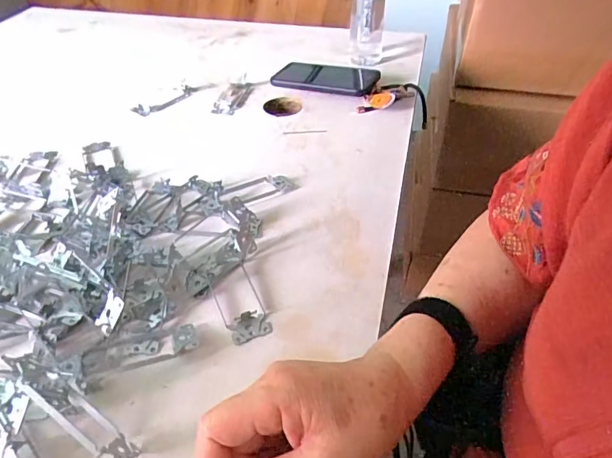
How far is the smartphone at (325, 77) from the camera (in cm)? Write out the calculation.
Opposite edges: (274, 73), (376, 84)
True span across the view ≈ 16.3 cm
Apparent span = √((376 − 274)² + (84 − 73)²) = 103 px
Focal length ≈ 450 px
Depth = focal length × true span ÷ apparent span = 450 × 16.3 ÷ 103 = 71.2 cm
